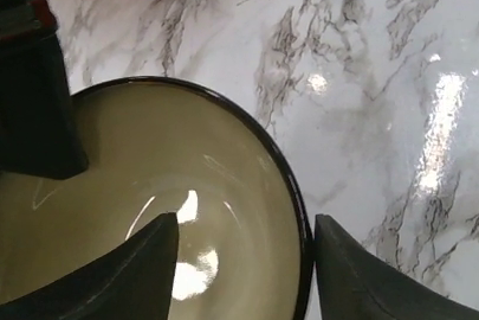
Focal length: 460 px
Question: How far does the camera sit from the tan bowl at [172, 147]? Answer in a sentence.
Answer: The depth at the tan bowl is 19.2 centimetres.

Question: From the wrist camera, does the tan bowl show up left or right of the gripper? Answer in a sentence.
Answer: The side of the gripper that the tan bowl is on is the left.

